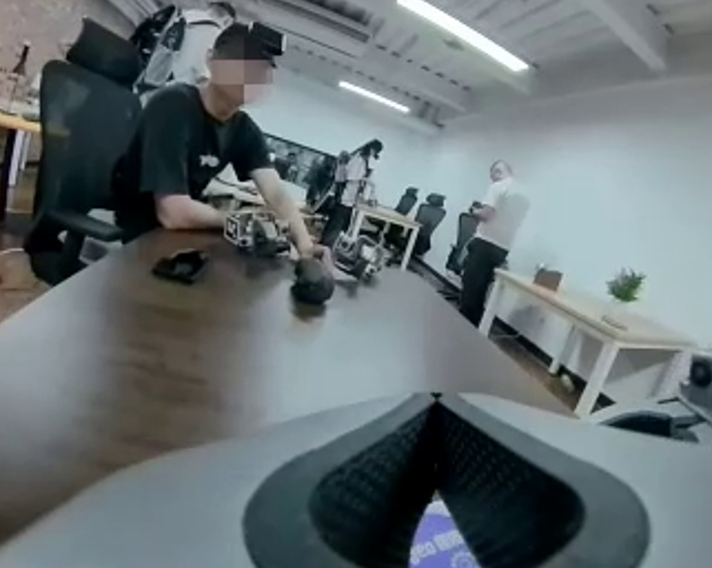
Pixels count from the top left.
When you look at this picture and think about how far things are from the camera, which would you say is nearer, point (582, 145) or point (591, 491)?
Point (591, 491).
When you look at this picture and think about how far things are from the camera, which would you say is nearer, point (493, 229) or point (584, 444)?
Point (584, 444).
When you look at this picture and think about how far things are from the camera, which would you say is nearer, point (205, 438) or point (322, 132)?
Point (205, 438).
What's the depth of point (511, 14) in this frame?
Approx. 2.20 m.
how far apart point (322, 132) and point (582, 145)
Approx. 3.81 m.
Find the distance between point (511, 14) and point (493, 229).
Approx. 2.05 m.
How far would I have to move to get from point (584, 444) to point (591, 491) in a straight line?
Approx. 0.02 m.
